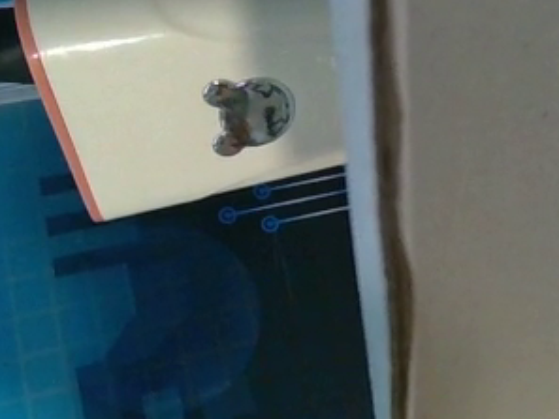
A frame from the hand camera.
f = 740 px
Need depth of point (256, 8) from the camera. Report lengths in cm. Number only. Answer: 32.1
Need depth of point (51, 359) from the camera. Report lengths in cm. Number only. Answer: 70.6
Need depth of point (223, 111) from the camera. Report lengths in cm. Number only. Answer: 34.8
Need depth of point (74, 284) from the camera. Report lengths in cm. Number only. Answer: 73.1
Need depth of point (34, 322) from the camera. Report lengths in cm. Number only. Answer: 71.9
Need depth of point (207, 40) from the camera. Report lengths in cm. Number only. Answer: 32.1
